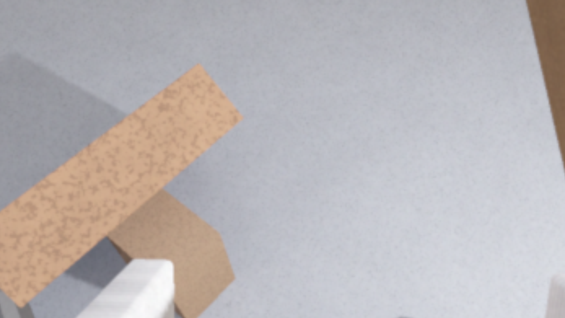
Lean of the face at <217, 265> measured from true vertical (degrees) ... 0
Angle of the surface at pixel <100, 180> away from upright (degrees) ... 51
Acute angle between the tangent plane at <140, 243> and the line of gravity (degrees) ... 90
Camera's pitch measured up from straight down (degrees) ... 37
